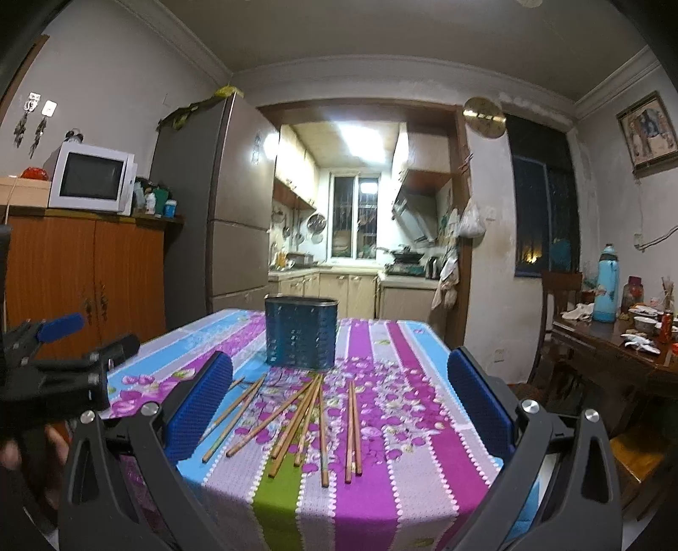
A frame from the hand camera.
From the camera, how far is the lit kitchen at (351, 237)? [millimetres] Answer in JSON. Answer: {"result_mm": 3925}
From the camera, how far is the chopsticks at (296, 427)? [millimetres] Answer in JSON. Answer: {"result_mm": 307}
From the camera, how far is point (476, 142)? [millimetres] Answer in JSON. Answer: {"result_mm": 1464}
From the camera, how far is the blue perforated utensil holder at (300, 333)? [millimetres] Answer in JSON. Answer: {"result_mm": 490}
From the camera, how far is the grey fridge at (220, 212)? [millimetres] Answer in JSON. Answer: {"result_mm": 1082}
From the camera, how far is the worktop at (428, 428)? [millimetres] Answer in JSON. Answer: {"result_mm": 310}
Along the viewing direction, how far away is point (309, 251)? [millimetres] Answer in JSON. Answer: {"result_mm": 3855}
Give the depth of point (476, 105) relative to the camera. [millimetres] Answer in JSON. Answer: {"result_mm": 1401}
